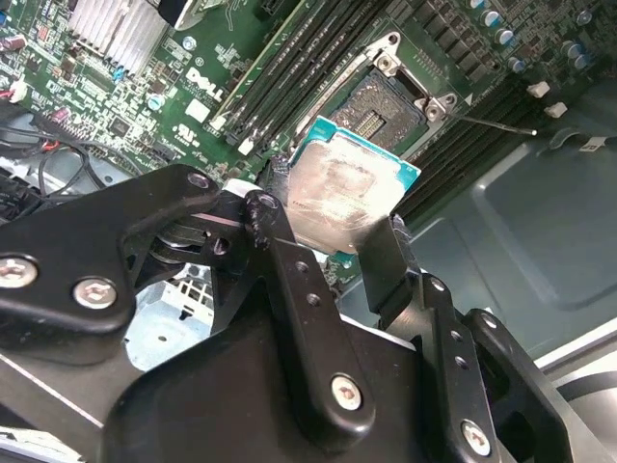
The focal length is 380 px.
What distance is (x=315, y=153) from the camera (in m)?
0.135

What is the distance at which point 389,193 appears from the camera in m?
0.143

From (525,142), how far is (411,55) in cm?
10.6

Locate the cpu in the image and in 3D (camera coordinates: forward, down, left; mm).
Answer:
(343, 192), at (141, -14, -14)

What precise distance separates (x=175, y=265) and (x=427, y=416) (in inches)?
2.91

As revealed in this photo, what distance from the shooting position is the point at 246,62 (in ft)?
0.784

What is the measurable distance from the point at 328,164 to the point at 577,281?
0.144 m

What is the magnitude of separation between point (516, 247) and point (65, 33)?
11.92 inches

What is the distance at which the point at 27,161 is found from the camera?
0.269 meters

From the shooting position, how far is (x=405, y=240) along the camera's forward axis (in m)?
0.139

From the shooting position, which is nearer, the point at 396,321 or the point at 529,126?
the point at 396,321

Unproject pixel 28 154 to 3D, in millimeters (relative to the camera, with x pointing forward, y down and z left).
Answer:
(258, -51, 190)

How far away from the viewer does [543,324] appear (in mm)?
185

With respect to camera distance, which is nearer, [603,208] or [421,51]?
[603,208]

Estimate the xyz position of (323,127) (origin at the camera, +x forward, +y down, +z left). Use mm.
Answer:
(135, -36, -6)

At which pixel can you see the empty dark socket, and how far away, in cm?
[386, 107], 25.2 cm

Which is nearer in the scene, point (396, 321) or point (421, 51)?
point (396, 321)

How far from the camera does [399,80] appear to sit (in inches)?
9.58

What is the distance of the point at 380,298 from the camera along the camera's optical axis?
0.125 meters
